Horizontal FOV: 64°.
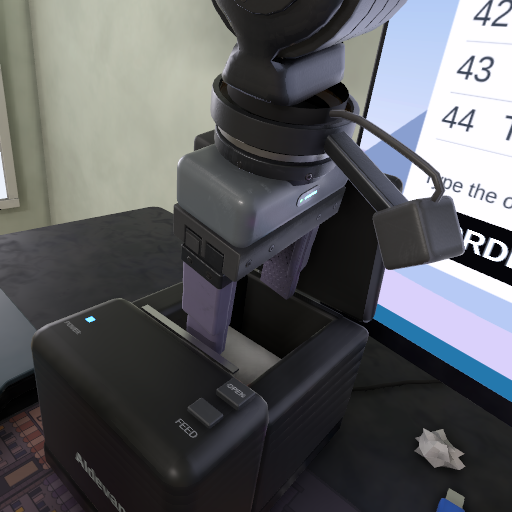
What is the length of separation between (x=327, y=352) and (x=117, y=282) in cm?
34.8

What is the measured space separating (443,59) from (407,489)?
31.6cm

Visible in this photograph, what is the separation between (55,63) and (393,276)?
1723 mm

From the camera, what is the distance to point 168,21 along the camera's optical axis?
1.103 metres

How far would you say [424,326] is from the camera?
1.054 ft

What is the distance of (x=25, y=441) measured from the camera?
314mm

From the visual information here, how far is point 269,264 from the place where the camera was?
1.021 ft

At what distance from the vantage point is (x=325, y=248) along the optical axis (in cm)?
29.8

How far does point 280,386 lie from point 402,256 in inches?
4.93

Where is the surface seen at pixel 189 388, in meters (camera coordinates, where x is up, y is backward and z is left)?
(-0.070, -0.217, 0.035)

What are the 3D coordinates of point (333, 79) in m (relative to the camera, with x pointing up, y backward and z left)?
(0.081, -0.189, -0.036)

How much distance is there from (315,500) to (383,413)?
121 millimetres

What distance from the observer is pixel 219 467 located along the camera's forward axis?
0.626ft

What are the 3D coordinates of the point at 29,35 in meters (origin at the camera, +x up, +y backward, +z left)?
(0.895, -1.665, 0.919)

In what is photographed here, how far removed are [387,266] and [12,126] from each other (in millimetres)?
2002

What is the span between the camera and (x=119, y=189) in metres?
1.498

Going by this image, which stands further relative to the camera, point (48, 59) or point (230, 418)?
point (48, 59)

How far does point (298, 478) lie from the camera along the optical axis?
0.315m

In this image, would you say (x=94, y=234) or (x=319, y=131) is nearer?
(x=319, y=131)

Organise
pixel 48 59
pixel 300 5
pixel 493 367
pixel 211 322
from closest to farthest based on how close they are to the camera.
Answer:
pixel 300 5 < pixel 211 322 < pixel 493 367 < pixel 48 59

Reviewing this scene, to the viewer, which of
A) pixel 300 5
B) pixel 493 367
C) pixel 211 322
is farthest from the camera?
pixel 493 367

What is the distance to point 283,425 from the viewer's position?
237 mm

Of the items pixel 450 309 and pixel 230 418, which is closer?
pixel 230 418
